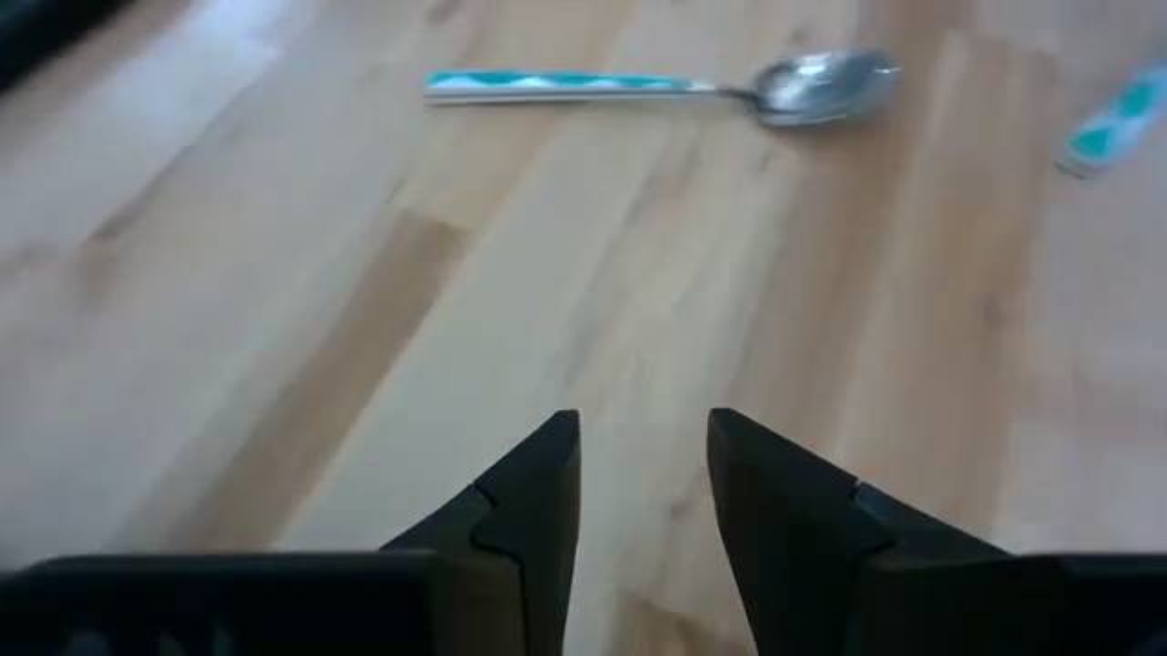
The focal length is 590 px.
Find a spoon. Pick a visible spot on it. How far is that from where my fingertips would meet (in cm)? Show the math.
Where the fingertips would meet: pixel (644, 437), depth ≈ 11.0 cm
Spoon: pixel (821, 88), depth ≈ 20.3 cm
Ahead = object depth - fingertip depth = 20.3 - 11.0 = 9.3 cm
Right of the fingertips ≈ 7.0 cm
Down from the fingertips ≈ -10.4 cm
Distance = sqrt(ahead^2 + right^2 + down^2) = sqrt(9.3^2 + 7.0^2 + (-10.4)^2) = 15.6 cm
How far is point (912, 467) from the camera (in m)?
0.154
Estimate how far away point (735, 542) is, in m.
0.091
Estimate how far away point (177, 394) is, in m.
0.168
